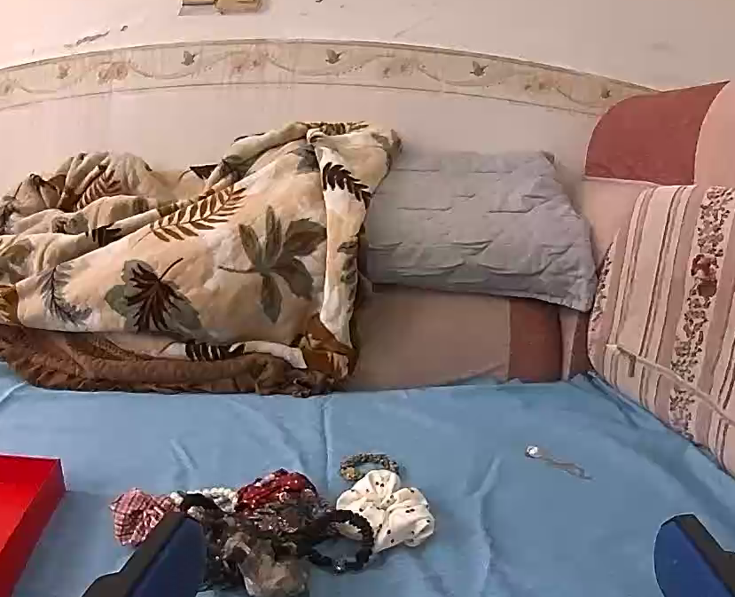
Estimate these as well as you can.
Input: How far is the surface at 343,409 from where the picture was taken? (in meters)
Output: 0.726 m
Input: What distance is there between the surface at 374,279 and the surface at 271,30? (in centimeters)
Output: 61.1 cm
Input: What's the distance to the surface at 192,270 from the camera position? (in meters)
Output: 0.740 m
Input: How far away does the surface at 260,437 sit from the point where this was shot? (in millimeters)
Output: 627 mm
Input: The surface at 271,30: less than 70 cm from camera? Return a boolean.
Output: false
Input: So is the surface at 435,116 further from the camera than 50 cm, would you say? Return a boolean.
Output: true
